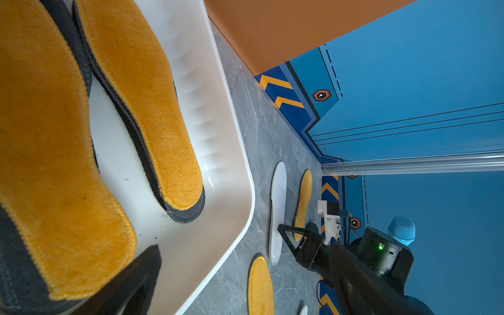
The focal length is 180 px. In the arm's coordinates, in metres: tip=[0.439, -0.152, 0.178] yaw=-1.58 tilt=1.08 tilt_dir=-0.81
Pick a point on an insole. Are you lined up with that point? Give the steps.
Insole: pixel (130, 64)
Spot straight below the gripper: (130, 224)
Offset right in the image ~ -0.027 m
Offset up in the image ~ 0.149 m
Image right, in the arm's axes = (cos(yaw), sin(yaw)) = (cos(-1.58), sin(-1.58)) = (-0.009, -1.000)
Image up, in the arm's axes = (-sin(yaw), cos(yaw)) = (1.000, -0.009)
Move = offset right * image right + offset up * image up = -0.027 * (-0.009, -1.000) + 0.149 * (1.000, -0.009) = (0.149, 0.026) m
New position = tip + move = (0.439, -0.152) + (0.149, 0.026) = (0.588, -0.126) m
Length of the move = sqrt(0.149**2 + 0.026**2) = 0.151 m
Lined up (within 0.02 m)? 0.151 >= 0.02, so no
